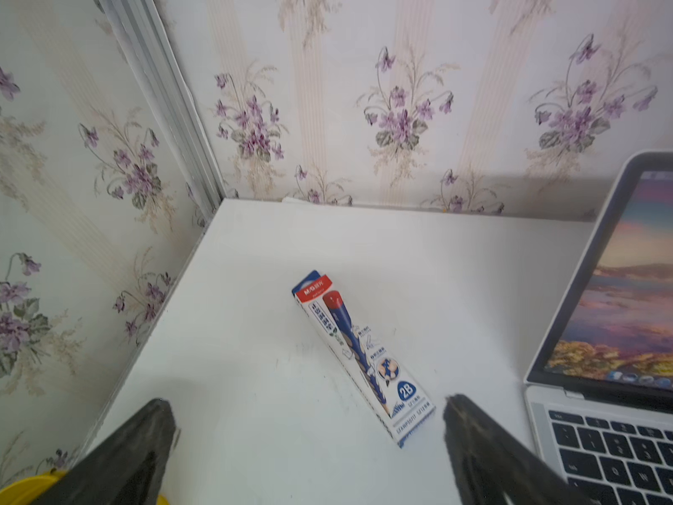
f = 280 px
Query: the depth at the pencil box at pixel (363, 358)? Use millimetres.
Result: approx. 304 mm
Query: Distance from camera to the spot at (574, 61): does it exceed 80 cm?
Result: no
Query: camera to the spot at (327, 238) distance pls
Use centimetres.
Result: approx. 43 cm
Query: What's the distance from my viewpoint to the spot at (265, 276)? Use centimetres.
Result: approx. 39 cm
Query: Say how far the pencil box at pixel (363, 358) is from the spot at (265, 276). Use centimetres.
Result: approx. 17 cm
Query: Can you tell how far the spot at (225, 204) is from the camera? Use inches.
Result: approx. 19 in
